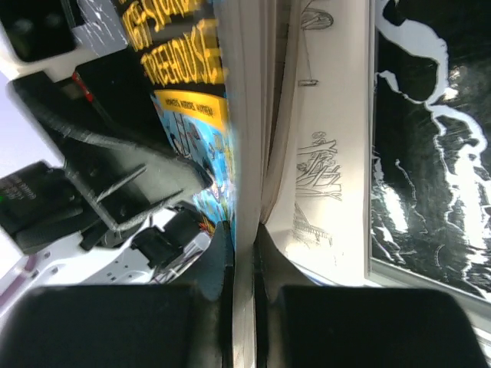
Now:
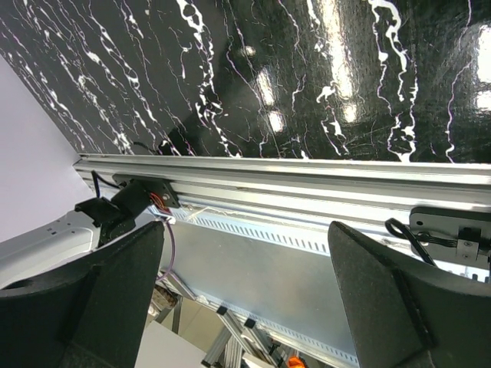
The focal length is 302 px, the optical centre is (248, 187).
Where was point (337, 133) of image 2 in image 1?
[387, 238]
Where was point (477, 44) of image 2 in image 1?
out of view
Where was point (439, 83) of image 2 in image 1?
out of view
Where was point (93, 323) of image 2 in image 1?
on the gripper
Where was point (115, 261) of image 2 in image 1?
on the gripper
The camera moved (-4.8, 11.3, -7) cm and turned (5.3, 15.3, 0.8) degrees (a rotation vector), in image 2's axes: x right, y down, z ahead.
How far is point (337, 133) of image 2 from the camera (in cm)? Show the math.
Same point in image 1: (387, 238)
Lens distortion: small
Without the rotation = (387, 238) rotated by (-5.3, -15.3, -0.8) degrees = (301, 261)
Parallax in y = 261 - 133 = 128 px
Pixels from centre = 261 - 187 = 74 px
Depth = (focal length · move down - pixels from centre · move ahead) / parallax = (302 · 11.3 - 74 · (-7)) / 128 = (3412.6 - (-518)) / 128 = 3930.6 / 128 = 30.7 cm
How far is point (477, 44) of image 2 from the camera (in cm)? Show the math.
Same point in image 1: out of view, so can't triangulate
Depth ≈ 20.0 cm
